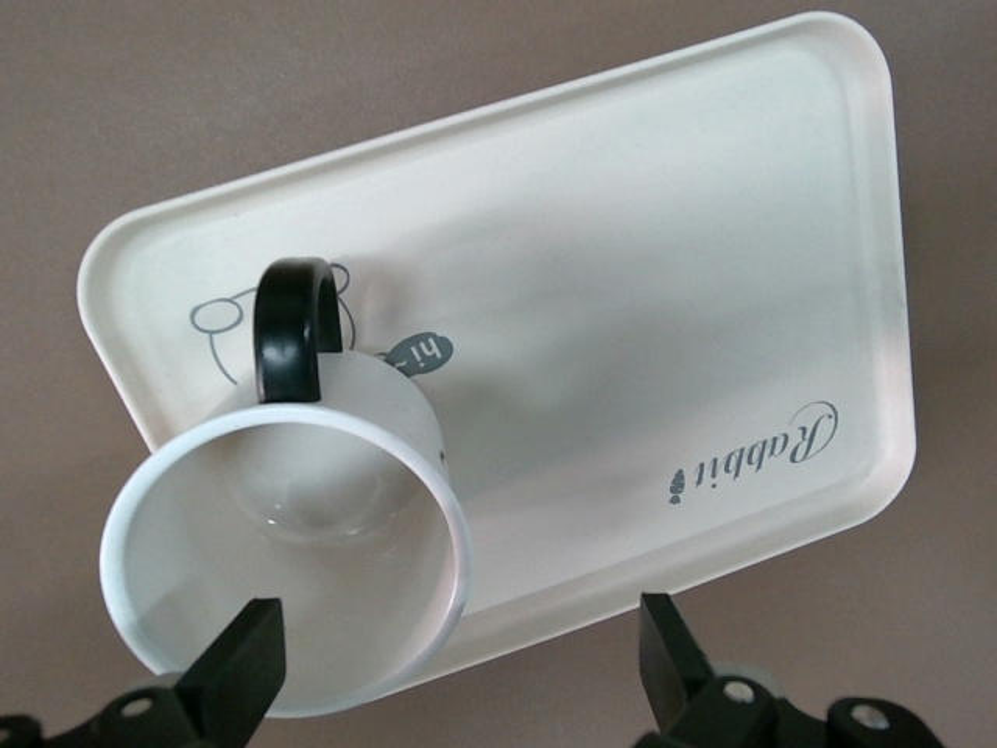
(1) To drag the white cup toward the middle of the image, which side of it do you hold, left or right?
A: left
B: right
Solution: B
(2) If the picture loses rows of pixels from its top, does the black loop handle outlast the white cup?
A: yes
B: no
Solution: B
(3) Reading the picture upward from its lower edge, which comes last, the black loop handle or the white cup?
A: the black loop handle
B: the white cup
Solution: A
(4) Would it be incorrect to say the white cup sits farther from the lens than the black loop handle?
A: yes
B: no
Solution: B
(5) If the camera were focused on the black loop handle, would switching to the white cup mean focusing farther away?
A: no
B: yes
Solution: B
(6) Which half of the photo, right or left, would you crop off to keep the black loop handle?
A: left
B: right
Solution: B
